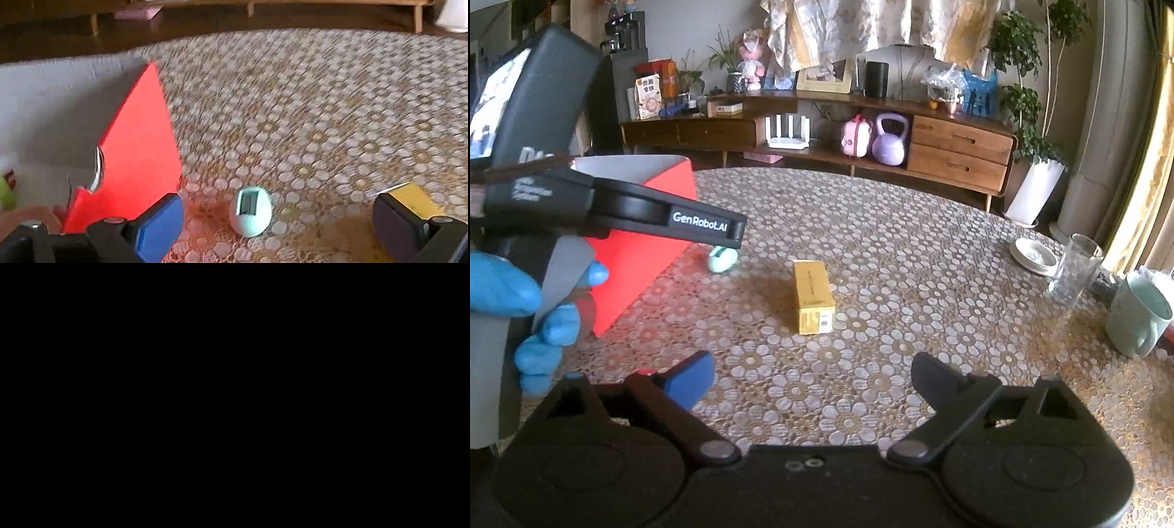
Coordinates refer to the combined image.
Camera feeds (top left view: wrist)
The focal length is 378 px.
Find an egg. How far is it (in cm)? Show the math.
Location: (251, 210)
Opposite edges: (229, 212), (272, 212)
Size in the image = 272 - 229 = 43 px
Physical size ~ 3.0 cm
Depth = focal length * physical size / size in the image = 378 * 3.0 / 43 = 26.4 cm
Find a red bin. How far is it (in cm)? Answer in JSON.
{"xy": [132, 147], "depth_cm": 21.4}
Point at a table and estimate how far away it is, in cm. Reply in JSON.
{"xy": [384, 116], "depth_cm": 36.2}
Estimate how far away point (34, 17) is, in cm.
161.3
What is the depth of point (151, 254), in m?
0.112
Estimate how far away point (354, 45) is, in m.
0.486
